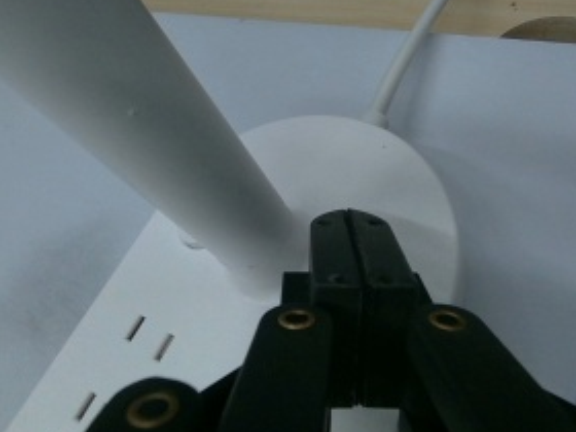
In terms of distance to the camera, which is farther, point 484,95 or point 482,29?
point 482,29

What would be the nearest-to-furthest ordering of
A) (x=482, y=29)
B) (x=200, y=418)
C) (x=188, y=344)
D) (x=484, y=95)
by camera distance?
(x=200, y=418) → (x=188, y=344) → (x=484, y=95) → (x=482, y=29)

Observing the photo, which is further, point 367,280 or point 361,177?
point 361,177

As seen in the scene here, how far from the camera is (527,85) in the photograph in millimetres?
156

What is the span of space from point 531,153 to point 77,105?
136 mm

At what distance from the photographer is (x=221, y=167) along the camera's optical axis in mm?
84

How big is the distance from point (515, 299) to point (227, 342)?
0.08 meters

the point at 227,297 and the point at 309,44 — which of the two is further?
the point at 309,44

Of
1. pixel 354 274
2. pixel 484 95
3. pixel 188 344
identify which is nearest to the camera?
pixel 354 274

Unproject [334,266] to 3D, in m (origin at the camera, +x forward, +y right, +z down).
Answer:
(0.077, 0.008, 0.009)

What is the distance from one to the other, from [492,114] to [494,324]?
0.246ft

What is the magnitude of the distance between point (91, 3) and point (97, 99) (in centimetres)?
1.2

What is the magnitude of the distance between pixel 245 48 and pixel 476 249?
15.2cm

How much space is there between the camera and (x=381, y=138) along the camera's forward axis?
0.13 m

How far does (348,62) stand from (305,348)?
15.9 cm

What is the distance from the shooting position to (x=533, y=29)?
19.3 centimetres

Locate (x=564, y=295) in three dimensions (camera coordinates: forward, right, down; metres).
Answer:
(0.121, 0.076, 0.022)

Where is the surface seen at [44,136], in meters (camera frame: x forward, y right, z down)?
(0.252, -0.136, -0.044)

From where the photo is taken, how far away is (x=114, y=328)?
13.4cm

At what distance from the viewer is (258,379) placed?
0.183ft

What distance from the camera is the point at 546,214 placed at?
133 mm

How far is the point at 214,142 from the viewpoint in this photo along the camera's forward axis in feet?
0.27

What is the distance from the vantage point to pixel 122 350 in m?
0.13
